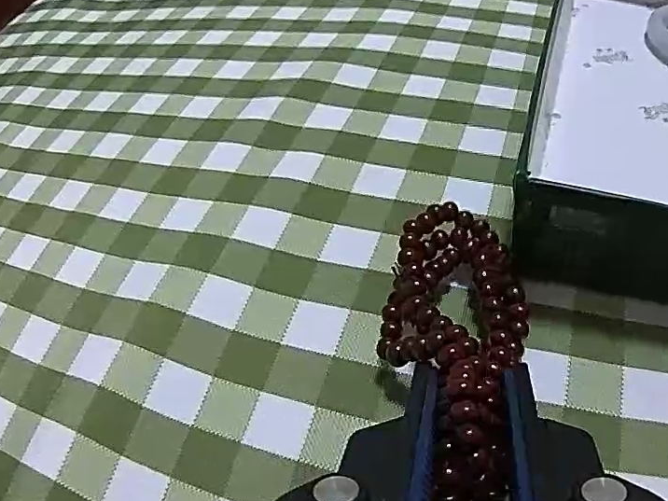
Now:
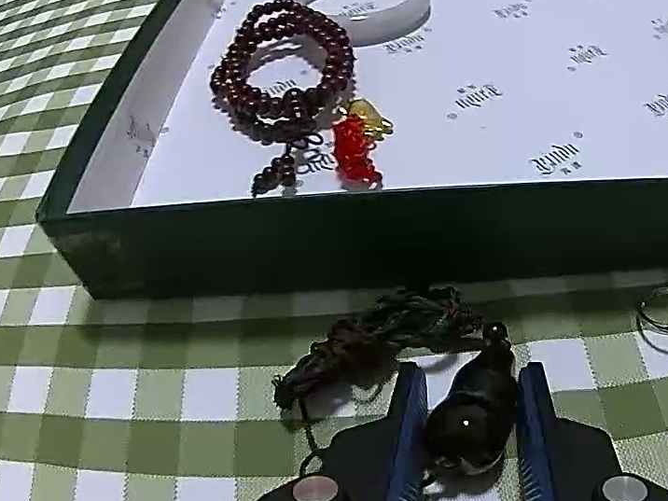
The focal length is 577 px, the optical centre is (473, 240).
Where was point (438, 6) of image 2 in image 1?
out of view
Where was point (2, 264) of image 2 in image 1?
[365, 202]
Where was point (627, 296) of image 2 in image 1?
out of view
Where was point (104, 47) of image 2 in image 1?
[447, 7]
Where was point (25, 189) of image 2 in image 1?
[383, 129]
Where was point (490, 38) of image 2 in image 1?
out of view
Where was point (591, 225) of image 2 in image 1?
out of view
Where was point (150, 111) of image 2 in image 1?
[551, 93]
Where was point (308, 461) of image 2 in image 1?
out of view
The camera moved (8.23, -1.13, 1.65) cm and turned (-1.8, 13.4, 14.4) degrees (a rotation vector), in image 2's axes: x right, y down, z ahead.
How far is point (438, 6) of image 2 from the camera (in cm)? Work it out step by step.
Match in image 1: out of view, so can't triangulate
Depth ≈ 25.4 cm
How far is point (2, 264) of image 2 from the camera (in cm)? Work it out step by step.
Match in image 1: (365, 202)
Lens distortion: too large to triangulate
Depth ≈ 14.4 cm
